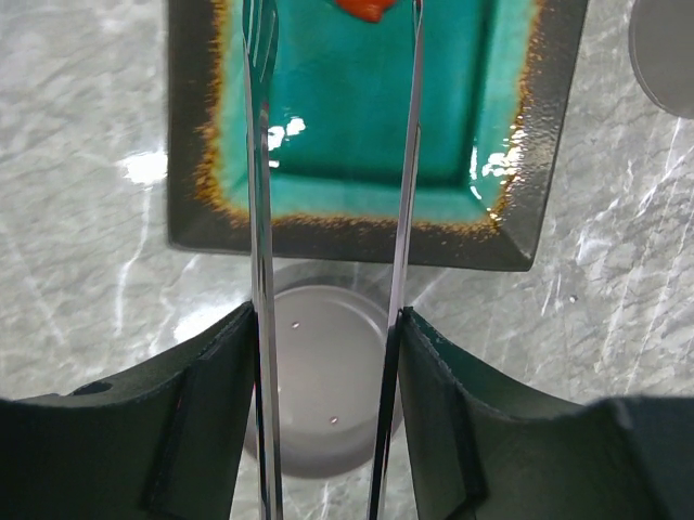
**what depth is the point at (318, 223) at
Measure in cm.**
23.4

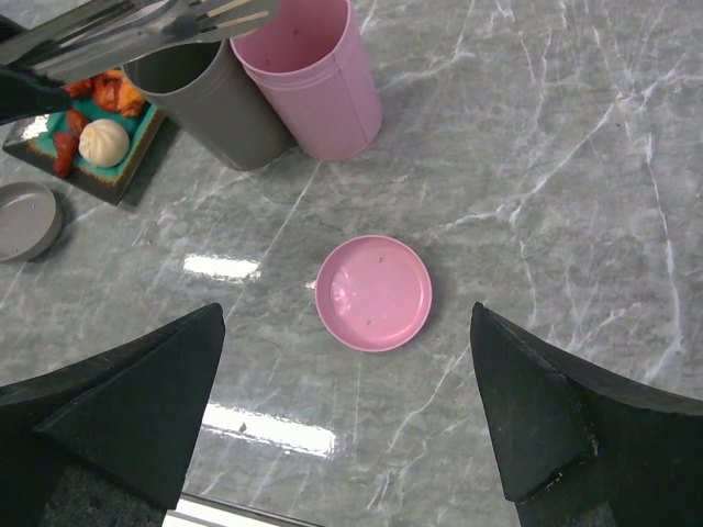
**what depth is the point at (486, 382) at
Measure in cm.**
12.9

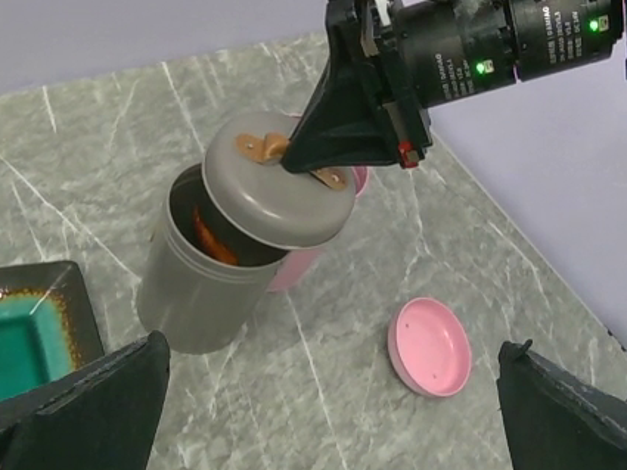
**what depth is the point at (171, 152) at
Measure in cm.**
67.2

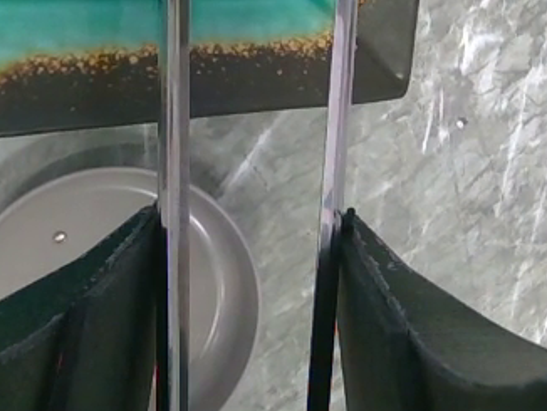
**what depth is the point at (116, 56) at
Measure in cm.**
21.6

